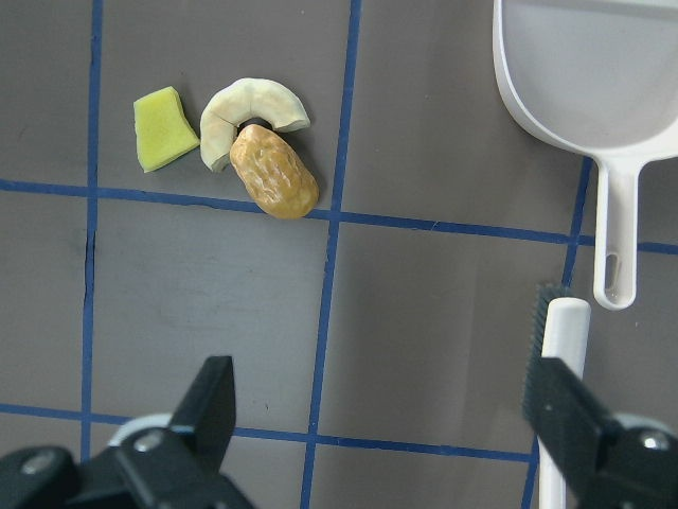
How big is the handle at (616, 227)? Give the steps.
Physical size ≈ 12.6 cm
Edge pixels: (614, 310), (619, 160)
Size in the image = √((619 − 614)² + (310 − 160)²) = 150 px
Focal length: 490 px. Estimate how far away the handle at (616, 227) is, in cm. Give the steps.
Depth = focal length × physical size ÷ size in the image = 490 × 12.6 ÷ 150 = 41.2 cm
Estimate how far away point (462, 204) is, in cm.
48.4
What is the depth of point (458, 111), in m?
0.469
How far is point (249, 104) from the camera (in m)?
0.436
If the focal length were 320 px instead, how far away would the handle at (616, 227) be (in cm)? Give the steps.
Depth = focal length × physical size ÷ size in the image = 320 × 12.6 ÷ 150 = 26.9 cm
